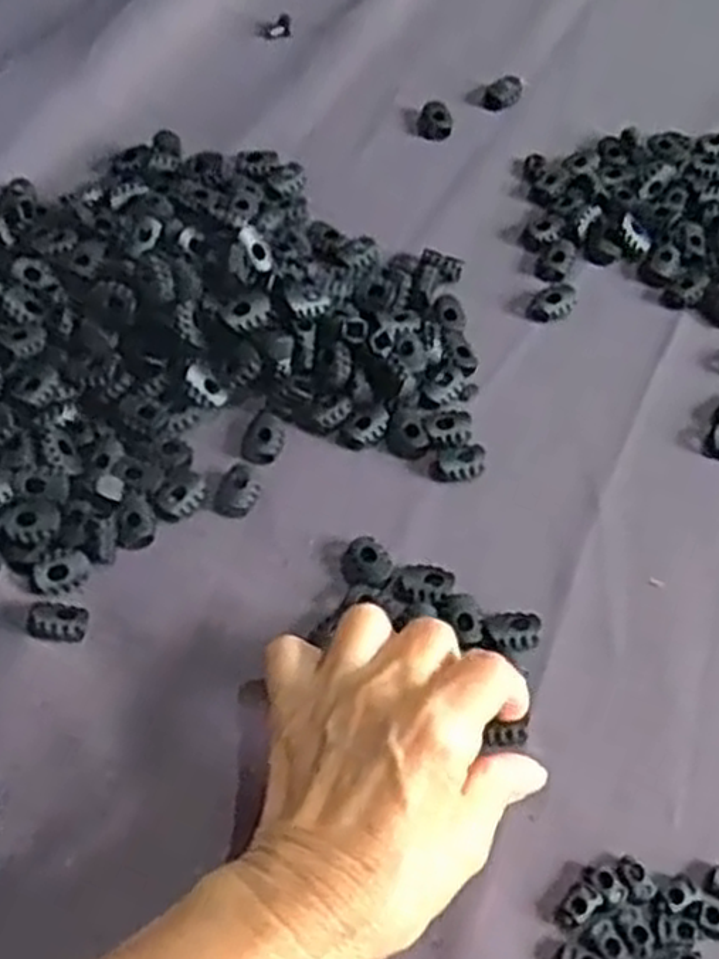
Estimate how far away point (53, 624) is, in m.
0.393
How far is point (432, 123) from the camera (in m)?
0.565
